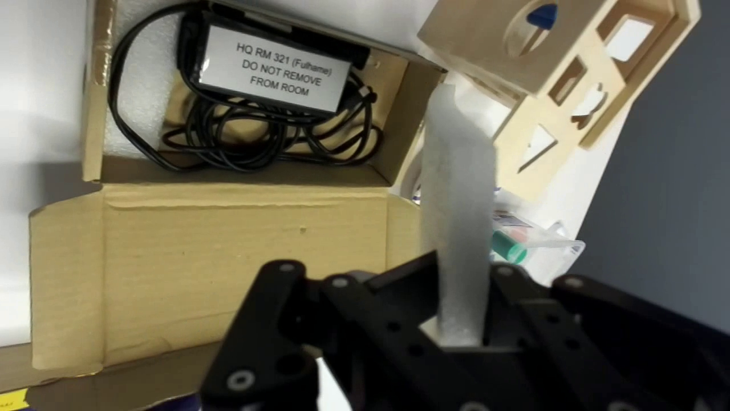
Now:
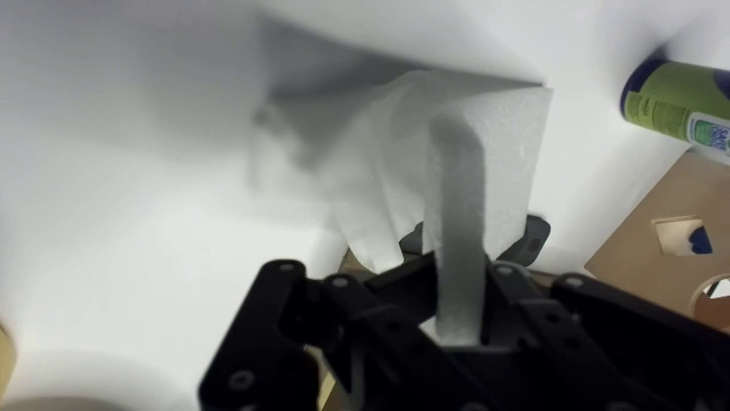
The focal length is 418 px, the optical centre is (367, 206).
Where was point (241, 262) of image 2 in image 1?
out of view
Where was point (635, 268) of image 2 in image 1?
[456, 15]
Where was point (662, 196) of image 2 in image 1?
out of view
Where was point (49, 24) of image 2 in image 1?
out of view
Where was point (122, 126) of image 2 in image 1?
out of view
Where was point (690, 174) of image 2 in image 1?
out of view
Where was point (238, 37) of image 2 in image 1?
out of view
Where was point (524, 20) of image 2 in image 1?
out of view
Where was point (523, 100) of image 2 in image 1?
out of view
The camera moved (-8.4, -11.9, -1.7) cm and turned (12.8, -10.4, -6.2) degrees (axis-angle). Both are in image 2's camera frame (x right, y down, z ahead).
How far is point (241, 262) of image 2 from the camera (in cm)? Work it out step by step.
In image 1: out of view, so can't triangulate
Estimated depth ≈ 27.4 cm
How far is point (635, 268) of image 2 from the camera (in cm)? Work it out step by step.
In image 1: (456, 15)
Lens distortion: small
Without the rotation = (456, 15) rotated by (-12.8, 10.4, 6.2) degrees = (545, 126)
Shift in y = 126 - 268 = -142 px
Pixels from centre = 126 - 206 = -80 px
Depth = (focal length * move down - pixels from centre * move ahead) / shift = (418 * (-11.9) - (-80) * (-1.7)) / (-142) = (-4974.2 - 136) / (-142) = -5110.2 / (-142) = 36.0 cm
